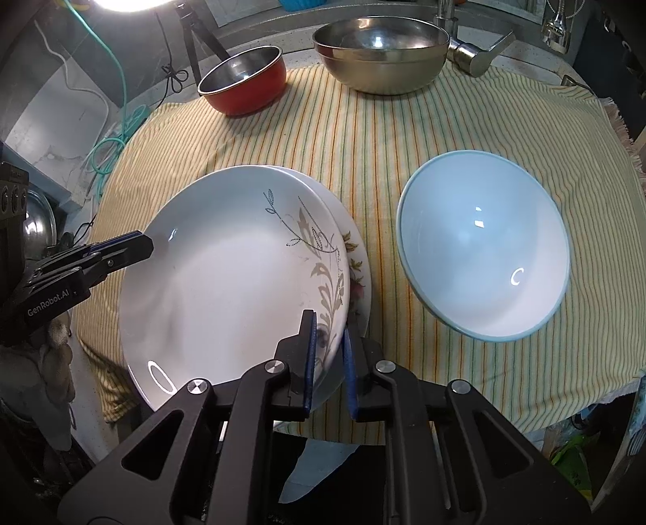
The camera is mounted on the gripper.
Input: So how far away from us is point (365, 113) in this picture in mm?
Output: The estimated depth of point (365, 113) from the camera is 223 mm.
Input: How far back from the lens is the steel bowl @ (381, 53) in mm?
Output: Relative to the camera, the steel bowl @ (381, 53) sits at a depth of 155 mm.
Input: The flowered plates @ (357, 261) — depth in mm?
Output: The distance between the camera and the flowered plates @ (357, 261) comes out to 147 mm.
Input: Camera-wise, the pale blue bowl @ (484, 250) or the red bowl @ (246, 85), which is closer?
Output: Looking at the pale blue bowl @ (484, 250) and the red bowl @ (246, 85), what sits nearer the lens is the pale blue bowl.
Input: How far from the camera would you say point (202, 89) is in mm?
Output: Point (202, 89) sits 226 mm from the camera.
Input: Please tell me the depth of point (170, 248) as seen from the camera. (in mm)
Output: Looking through the camera, point (170, 248) is about 180 mm away.
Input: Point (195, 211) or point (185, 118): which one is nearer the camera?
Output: Of point (185, 118) and point (195, 211), the one nearer the lens is point (195, 211).
